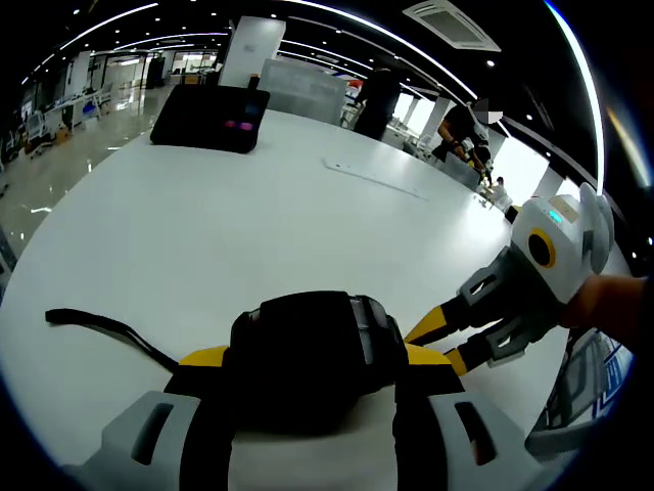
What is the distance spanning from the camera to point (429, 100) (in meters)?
4.722

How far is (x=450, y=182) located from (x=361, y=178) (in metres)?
0.832

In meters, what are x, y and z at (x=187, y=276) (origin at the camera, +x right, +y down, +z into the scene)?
(-0.117, 0.025, 0.163)

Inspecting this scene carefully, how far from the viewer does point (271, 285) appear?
188 millimetres

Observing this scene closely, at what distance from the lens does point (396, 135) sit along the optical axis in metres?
3.213

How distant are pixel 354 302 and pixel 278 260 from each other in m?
0.137

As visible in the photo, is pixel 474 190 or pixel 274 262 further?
pixel 474 190

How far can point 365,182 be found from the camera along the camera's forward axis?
0.452 metres

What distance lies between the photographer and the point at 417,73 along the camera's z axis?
3.858 metres

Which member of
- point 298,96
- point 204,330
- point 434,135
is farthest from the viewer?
point 434,135

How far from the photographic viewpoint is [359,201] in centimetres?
37.3

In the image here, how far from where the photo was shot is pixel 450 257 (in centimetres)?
34.5

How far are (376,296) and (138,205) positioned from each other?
1.010ft

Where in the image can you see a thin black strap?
(101,325)

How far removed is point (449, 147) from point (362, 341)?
165.5 cm

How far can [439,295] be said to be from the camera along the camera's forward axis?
0.255m

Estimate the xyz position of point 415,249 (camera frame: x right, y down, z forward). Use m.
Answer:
(0.148, 0.002, 0.318)

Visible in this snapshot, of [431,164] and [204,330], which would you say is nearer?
[204,330]
